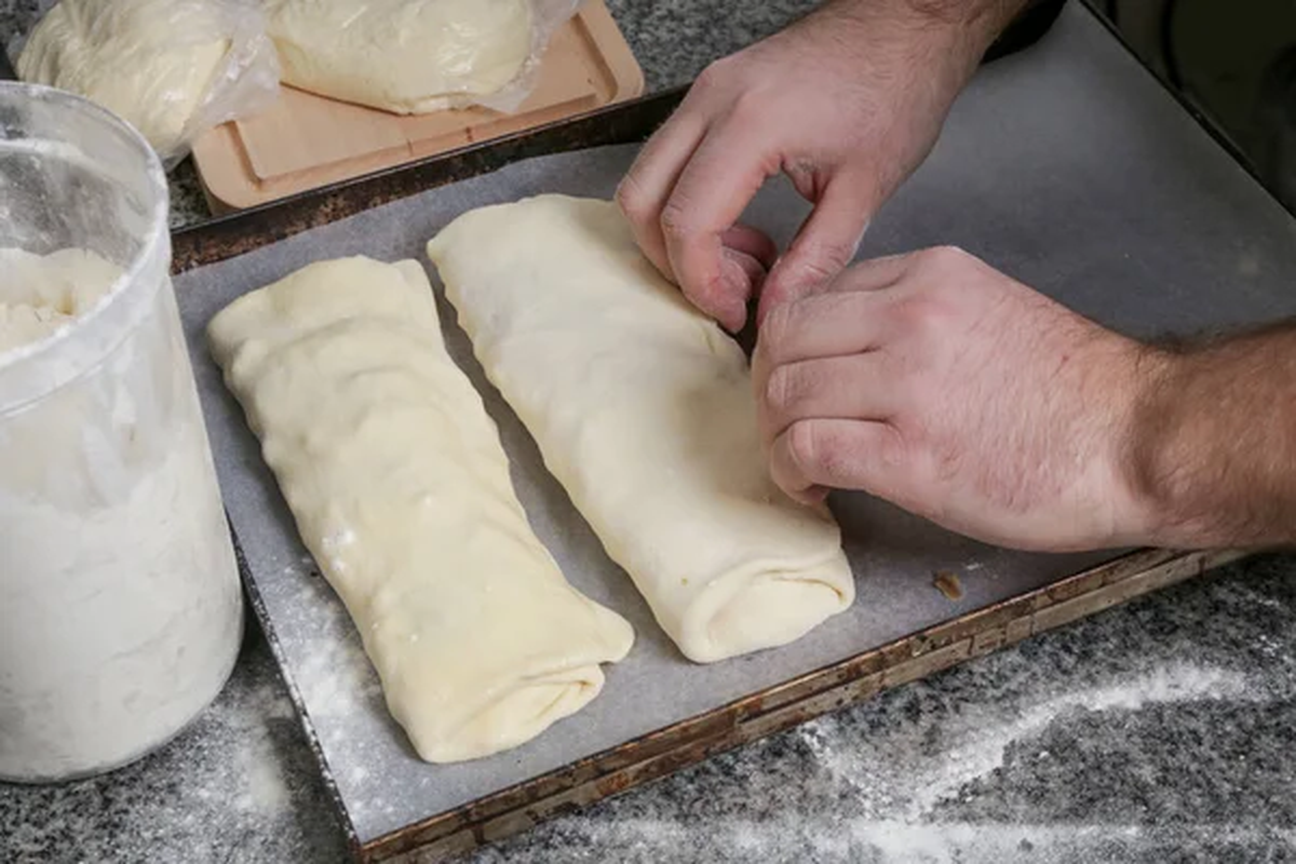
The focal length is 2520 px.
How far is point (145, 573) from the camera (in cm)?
95.9
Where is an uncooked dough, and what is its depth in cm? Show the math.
Pixel: (411, 508)
Endpoints: (286, 279), (536, 733)
Apparent size = √((536 - 286)² + (733 - 279)²) = 518 px
Real size ≈ 22.0 cm
Depth = focal length · real size / apparent size = 2520 · 22.0 / 518 = 107.0 cm
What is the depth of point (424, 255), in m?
1.21
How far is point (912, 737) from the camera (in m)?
1.06
